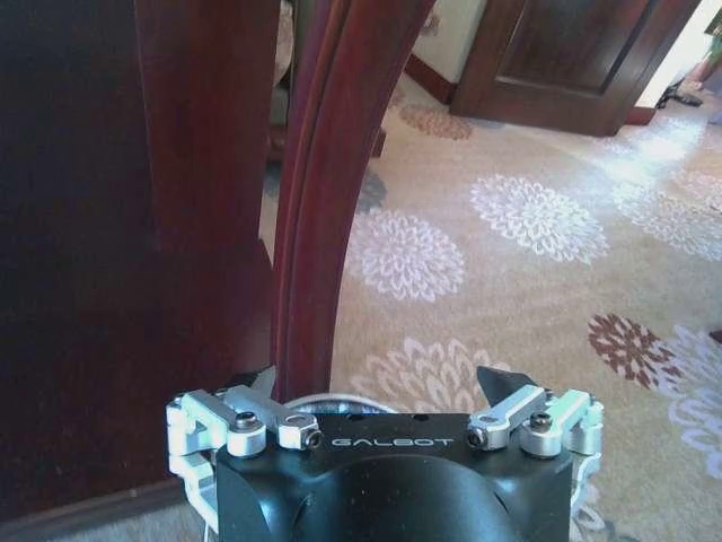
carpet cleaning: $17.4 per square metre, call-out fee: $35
Input: Length of the straight line joining the surface at (667, 27) and the spot at (322, 203) in cm?
Output: Approx. 206 cm
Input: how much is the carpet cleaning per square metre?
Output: $17.4 per square metre
Input: Checking: how far is the surface at (124, 41) from my camera right now in cm?
Output: Approx. 55 cm
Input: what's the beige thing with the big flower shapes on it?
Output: it's a carpet covering the floor.
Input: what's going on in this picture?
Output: a black gripper with silver linkages is held over a floral-patterned floor, next to dark reddish-brown wooden furniture with a wooden door in the background.
Input: At what distance from the camera does the spot at (322, 203) appear in cm?
Output: Approx. 39 cm
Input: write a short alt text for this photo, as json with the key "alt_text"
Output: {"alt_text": "a black and silver robot gripper beside dark reddish wood furniture in a carpeted room"}
